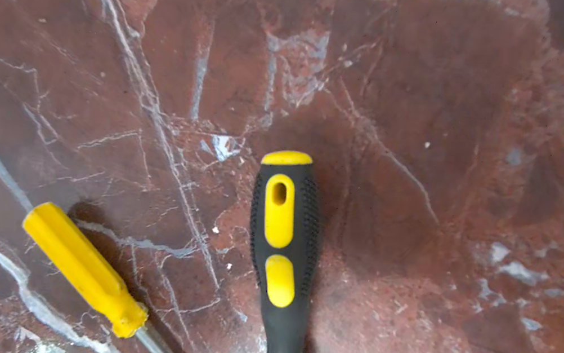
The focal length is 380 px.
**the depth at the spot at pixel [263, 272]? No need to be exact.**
13 centimeters or so.

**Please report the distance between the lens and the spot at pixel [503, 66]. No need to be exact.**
That's 13 centimeters.

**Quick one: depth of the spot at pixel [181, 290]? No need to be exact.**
It's roughly 16 centimeters from the lens.

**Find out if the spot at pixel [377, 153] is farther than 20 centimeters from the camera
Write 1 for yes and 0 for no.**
0

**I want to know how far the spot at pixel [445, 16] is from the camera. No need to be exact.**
Looks like 14 centimeters.

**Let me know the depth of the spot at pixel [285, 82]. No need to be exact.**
Roughly 15 centimeters from the viewpoint.

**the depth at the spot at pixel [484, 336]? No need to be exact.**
13 centimeters, roughly.

